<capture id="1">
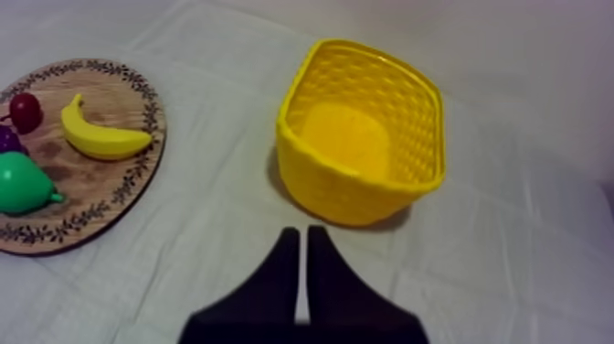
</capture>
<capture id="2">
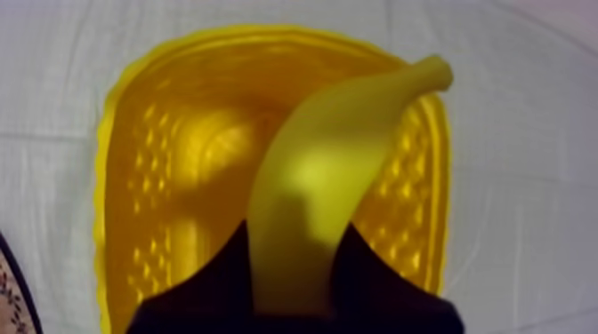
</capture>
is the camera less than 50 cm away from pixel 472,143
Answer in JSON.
{"answer": true}
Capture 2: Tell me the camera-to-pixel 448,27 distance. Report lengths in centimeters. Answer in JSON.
{"answer_cm": 30.0}
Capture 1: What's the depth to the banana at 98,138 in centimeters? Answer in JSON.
{"answer_cm": 33.4}
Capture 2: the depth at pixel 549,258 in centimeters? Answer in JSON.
{"answer_cm": 32.6}
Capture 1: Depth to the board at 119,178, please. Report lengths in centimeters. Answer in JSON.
{"answer_cm": 34.6}
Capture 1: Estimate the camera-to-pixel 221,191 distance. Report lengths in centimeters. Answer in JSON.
{"answer_cm": 38.5}
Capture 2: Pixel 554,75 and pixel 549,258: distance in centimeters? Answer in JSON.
{"answer_cm": 22.3}
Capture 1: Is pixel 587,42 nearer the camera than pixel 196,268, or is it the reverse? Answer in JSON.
{"answer": "pixel 196,268"}
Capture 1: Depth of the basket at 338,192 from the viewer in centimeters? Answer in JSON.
{"answer_cm": 33.9}
